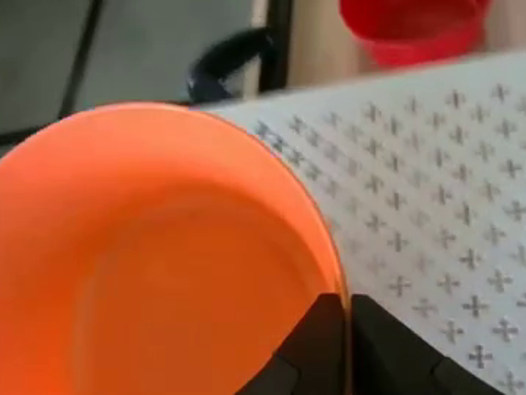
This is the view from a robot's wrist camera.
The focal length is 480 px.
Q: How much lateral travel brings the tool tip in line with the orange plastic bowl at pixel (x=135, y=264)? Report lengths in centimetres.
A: It comes to 6.7 cm to the left.
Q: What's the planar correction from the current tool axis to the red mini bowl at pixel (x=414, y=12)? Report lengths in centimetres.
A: Move the gripper 8.1 cm to the right and 10.1 cm up.
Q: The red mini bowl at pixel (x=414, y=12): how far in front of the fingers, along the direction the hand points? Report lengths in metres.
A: 0.362 m forward.
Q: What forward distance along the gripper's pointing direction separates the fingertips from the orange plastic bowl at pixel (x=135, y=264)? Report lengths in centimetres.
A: About 4.5 cm, forward only.
